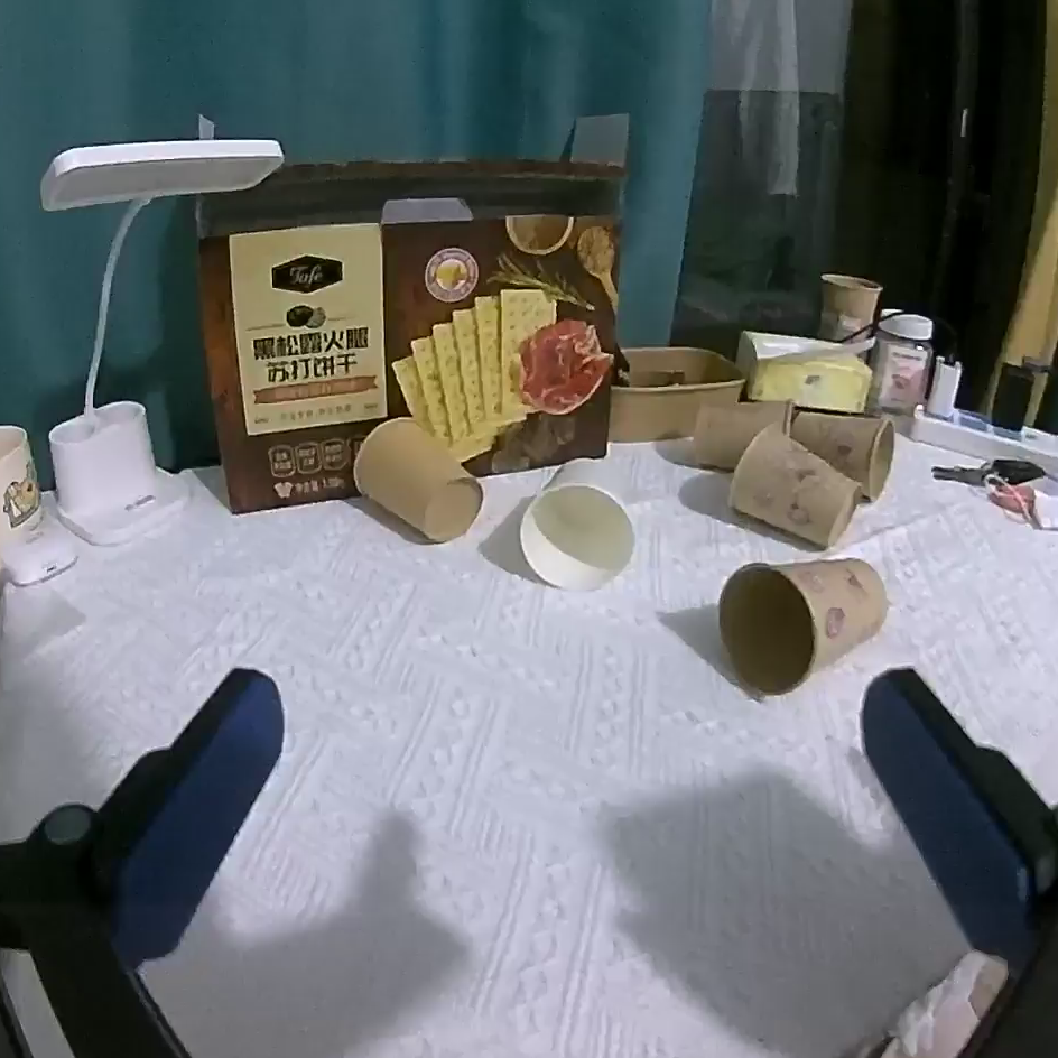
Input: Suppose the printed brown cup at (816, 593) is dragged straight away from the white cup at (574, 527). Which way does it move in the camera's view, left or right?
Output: right
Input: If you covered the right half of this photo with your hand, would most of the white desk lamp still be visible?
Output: yes
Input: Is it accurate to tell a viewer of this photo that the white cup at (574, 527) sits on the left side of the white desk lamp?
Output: no
